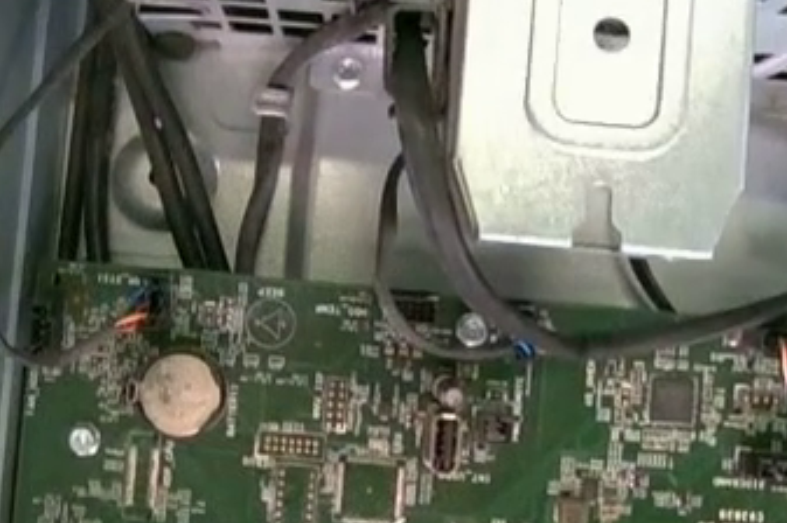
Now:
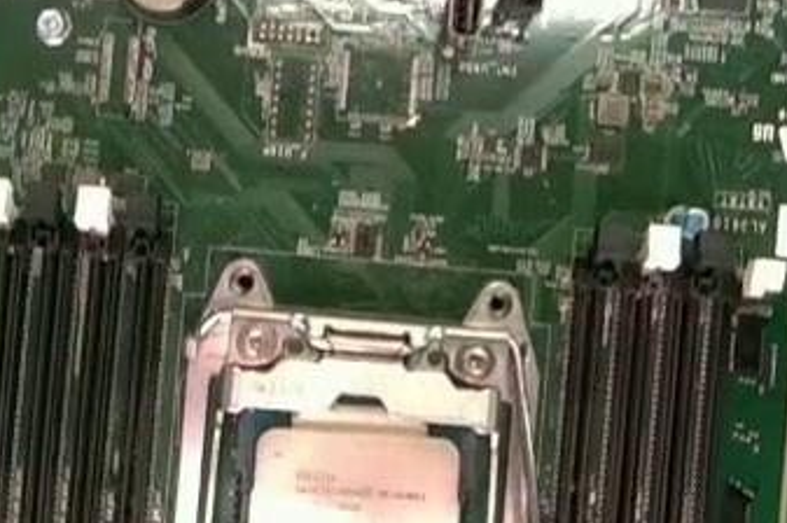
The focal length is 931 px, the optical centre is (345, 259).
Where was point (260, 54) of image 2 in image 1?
[265, 465]
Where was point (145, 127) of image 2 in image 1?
out of view
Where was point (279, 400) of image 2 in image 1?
out of view
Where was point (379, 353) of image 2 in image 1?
out of view
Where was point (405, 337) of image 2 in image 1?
out of view
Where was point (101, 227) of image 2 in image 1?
out of view
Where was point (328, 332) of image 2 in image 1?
out of view
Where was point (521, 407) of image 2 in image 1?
out of view
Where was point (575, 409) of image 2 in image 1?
out of view
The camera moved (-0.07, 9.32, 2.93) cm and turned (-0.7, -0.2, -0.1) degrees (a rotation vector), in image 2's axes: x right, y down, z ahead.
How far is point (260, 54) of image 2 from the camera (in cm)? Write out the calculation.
Same point in image 1: (265, 465)
Lens distortion: small
Without the rotation = (265, 465) rotated by (0.7, 0.2, 0.1) degrees = (268, 453)
Shift in y = 453 - 54 = 399 px
Pixels from centre = 453 - 259 = 194 px
Depth = (focal length * move down - pixels from centre * move ahead) / shift = (931 * 9.32 - 194 * 2.93) / 399 = (8676.92 - 568.42) / 399 = 8108.5 / 399 = 20.3 cm
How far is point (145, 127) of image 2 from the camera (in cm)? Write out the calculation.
Same point in image 1: out of view, so can't triangulate
Depth by eye ~ 20.2 cm
